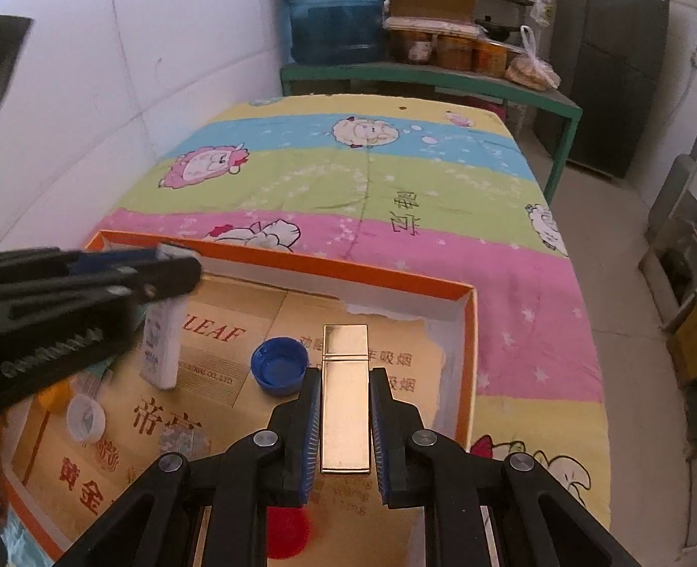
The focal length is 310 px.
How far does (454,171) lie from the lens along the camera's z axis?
30.8 cm

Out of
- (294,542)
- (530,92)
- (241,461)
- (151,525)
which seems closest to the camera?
(151,525)

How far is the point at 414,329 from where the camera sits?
7.02 inches

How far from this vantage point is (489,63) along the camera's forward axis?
0.628 m

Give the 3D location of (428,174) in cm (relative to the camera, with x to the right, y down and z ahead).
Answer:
(8.2, -11.2, 30.1)

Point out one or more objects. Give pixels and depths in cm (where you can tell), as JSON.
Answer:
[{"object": "gold rectangular case", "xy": [346, 396], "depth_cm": 10.8}, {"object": "white case", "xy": [164, 344], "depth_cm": 14.0}, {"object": "orange cap", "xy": [54, 396]}, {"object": "red cap", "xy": [287, 533], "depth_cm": 10.1}, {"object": "white cap", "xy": [85, 418]}, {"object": "blue cap", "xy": [280, 364], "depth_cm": 15.8}]

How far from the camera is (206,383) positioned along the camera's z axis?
15.8 centimetres

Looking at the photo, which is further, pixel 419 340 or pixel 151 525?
pixel 419 340

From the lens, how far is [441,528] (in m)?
0.042

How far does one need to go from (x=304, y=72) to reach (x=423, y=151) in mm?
575

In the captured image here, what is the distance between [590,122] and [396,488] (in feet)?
6.568

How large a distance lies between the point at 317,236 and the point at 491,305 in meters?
0.137

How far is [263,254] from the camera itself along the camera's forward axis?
0.613 feet

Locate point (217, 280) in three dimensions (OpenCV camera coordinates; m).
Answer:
(-0.093, -0.003, 0.210)

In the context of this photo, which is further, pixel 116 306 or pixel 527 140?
pixel 527 140

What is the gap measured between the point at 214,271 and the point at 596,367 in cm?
27.6

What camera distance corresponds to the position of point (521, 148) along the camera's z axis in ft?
5.050

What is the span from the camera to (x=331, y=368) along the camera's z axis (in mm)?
116
